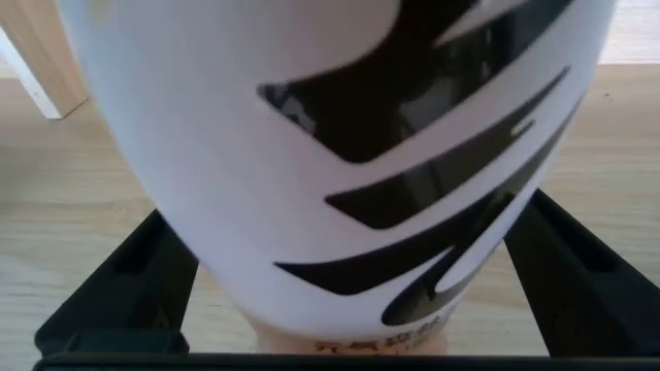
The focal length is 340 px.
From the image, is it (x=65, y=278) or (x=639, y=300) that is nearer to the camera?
(x=639, y=300)

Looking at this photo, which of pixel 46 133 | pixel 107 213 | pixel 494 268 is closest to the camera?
pixel 494 268

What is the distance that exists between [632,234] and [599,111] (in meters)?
0.129

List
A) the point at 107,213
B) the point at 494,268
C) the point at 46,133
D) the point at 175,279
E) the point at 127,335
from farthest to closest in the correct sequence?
the point at 46,133, the point at 107,213, the point at 494,268, the point at 175,279, the point at 127,335

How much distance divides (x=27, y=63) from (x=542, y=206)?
16.81 inches

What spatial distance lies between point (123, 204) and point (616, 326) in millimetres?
250

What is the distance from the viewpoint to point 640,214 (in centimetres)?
19.5

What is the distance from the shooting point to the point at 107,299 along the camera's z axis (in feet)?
0.228

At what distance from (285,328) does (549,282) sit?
6.7 cm

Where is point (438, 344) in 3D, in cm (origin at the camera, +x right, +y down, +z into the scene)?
(4.9, 7.0, 15.0)

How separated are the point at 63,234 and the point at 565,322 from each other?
0.257 m

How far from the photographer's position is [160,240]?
8.5cm

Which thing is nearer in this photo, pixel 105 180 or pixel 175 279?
pixel 175 279

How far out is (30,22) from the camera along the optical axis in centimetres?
32.0

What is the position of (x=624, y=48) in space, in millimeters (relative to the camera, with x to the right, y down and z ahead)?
(272, -127, 309)

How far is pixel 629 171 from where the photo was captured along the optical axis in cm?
22.0

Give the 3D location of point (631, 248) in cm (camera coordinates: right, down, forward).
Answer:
(16.1, 3.3, 17.9)

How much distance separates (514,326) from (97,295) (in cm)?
16.2

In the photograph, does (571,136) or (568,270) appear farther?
(571,136)

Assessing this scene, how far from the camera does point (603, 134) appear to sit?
0.811ft

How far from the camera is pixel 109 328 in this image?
64mm

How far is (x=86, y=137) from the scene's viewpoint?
0.290m

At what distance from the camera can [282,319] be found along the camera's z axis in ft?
0.254
